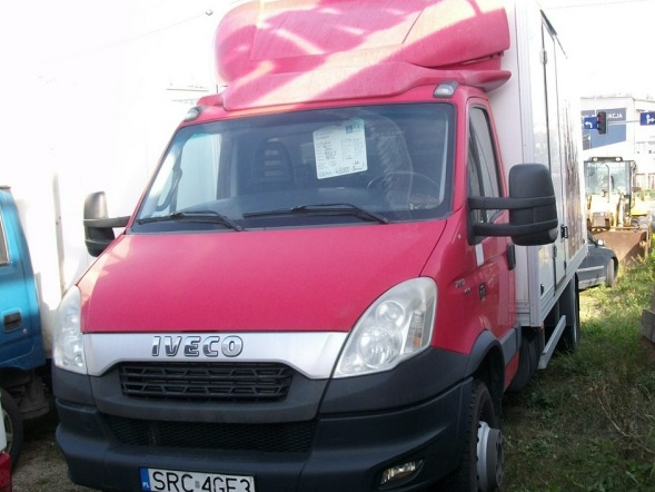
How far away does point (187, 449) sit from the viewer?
352 centimetres

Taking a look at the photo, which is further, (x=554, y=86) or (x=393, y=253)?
(x=554, y=86)

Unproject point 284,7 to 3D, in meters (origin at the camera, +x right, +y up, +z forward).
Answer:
(-0.28, 1.57, 5.32)

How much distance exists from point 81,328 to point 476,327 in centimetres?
187

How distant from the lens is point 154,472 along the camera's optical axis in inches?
137

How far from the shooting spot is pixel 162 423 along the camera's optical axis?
139 inches

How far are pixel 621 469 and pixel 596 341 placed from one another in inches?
163

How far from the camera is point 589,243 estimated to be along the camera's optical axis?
47.4 feet

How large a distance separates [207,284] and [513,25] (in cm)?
275

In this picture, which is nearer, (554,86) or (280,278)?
(280,278)

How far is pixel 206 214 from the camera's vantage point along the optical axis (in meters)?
4.21

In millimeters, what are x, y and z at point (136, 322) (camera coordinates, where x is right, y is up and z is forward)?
(-841, -336, 3603)

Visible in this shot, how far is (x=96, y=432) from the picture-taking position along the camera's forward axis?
12.0ft

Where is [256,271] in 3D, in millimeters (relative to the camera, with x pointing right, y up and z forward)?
(-319, -112, 3644)

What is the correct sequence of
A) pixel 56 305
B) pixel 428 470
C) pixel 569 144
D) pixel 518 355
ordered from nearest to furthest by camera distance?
1. pixel 428 470
2. pixel 518 355
3. pixel 56 305
4. pixel 569 144

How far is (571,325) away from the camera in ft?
26.4

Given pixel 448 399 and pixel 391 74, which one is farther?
pixel 391 74

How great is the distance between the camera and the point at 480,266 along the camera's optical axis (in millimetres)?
4145

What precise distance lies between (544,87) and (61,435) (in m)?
4.01

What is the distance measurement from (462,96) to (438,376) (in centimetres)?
169

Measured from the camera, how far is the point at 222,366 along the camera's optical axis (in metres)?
3.41

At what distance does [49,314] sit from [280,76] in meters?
2.79

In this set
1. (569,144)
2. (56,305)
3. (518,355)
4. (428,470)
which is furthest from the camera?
(569,144)
